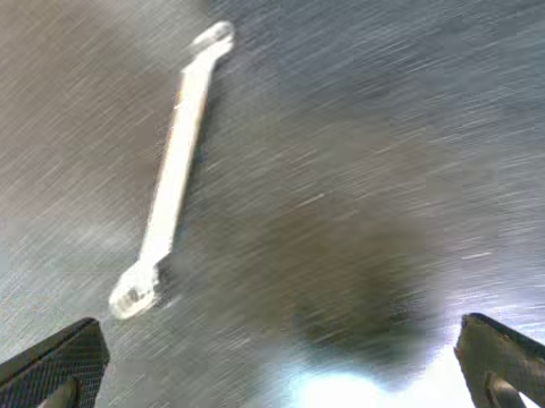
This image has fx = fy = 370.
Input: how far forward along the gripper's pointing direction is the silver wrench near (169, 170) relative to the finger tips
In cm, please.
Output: ~15.9 cm.
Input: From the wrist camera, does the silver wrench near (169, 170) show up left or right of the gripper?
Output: Left.
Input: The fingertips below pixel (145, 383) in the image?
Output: No.
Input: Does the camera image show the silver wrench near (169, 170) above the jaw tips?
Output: Yes.
